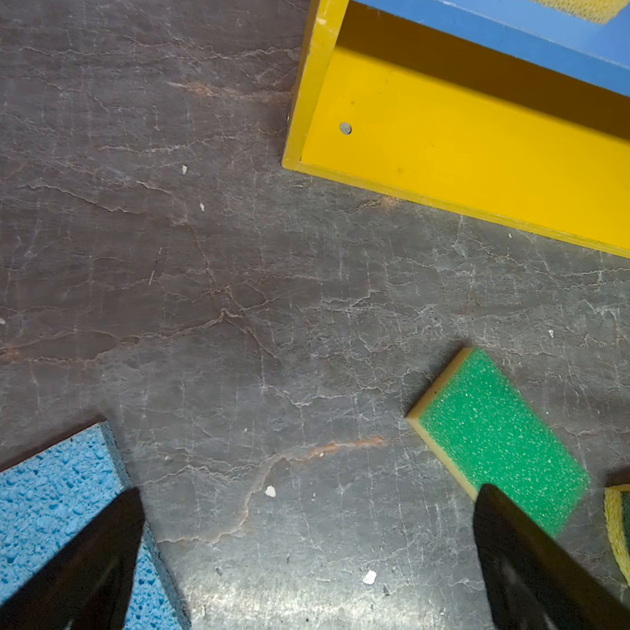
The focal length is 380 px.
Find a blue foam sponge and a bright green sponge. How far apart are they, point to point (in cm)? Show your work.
Blue foam sponge: pixel (21, 515), depth ~ 19.4 cm
Bright green sponge: pixel (473, 420), depth ~ 25.0 cm
Gap in the image plane ~ 26.0 cm
Depth gap = 25.0 - 19.4 = 5.6 cm
Total distance = sqrt(gap in the image plane**2 + depth gap**2) = sqrt(26.0**2 + 5.6**2) = 26.6 cm
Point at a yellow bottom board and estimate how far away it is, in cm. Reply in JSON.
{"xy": [476, 133], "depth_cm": 31.2}
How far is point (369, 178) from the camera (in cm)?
28.3
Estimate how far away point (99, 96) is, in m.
0.266
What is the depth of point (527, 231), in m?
0.316
